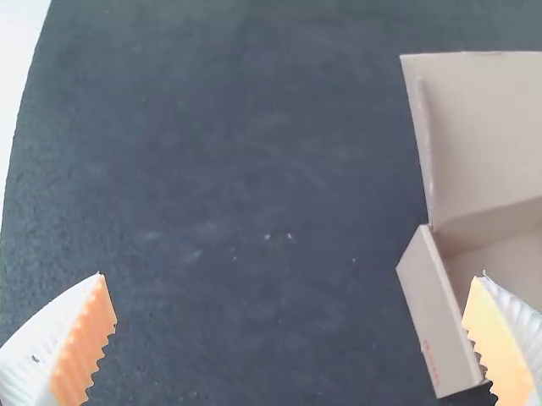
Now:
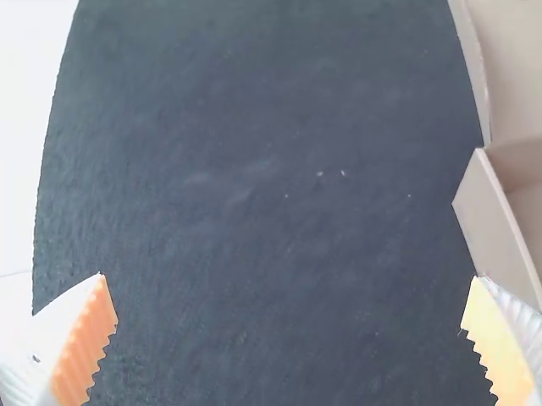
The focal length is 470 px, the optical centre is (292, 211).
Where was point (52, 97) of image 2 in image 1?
[13, 137]
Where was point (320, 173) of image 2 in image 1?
[267, 236]
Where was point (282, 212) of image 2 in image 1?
[230, 275]
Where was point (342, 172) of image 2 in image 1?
[289, 236]
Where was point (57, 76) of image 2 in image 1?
[17, 115]
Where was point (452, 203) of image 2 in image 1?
[396, 268]
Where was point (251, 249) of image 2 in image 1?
[200, 311]
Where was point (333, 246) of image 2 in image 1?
[278, 310]
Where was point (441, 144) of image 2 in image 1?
[389, 207]
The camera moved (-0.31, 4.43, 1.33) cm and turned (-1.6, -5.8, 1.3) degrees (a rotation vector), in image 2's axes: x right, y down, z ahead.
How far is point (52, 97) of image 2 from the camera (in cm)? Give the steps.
In image 1: (13, 137)
Lens distortion: too large to triangulate
Estimated depth ≈ 48.9 cm
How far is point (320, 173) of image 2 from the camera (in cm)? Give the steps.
In image 1: (267, 236)
Lens distortion: small
Without the rotation = (267, 236) rotated by (1.6, 5.8, -1.3) degrees = (315, 223)
Disparity in y = 223 - 173 = 50 px
Pixels from centre = 223 - 211 = 12 px
Depth = (focal length × move down - pixels from centre × move ahead) / disparity = (470 × 4.43 - 12 × 1.33) / 50 = (2082.1 - 15.96) / 50 = 2066.14 / 50 = 41.3 cm
